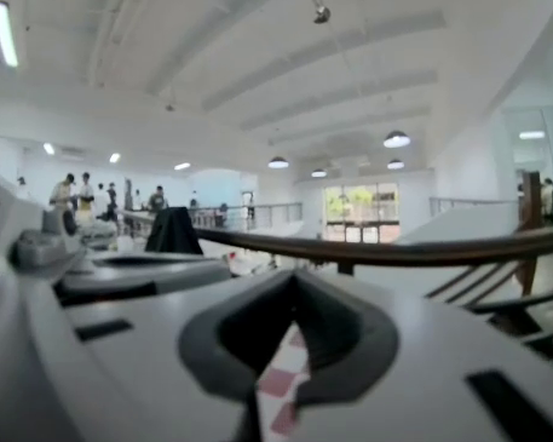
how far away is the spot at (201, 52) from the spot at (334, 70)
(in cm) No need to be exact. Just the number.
249
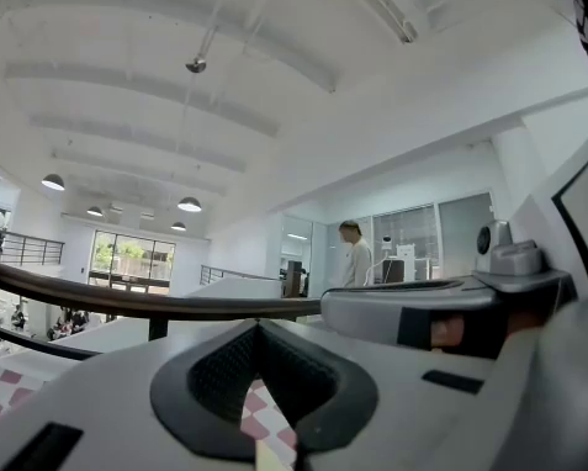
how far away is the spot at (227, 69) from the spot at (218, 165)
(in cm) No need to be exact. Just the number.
231
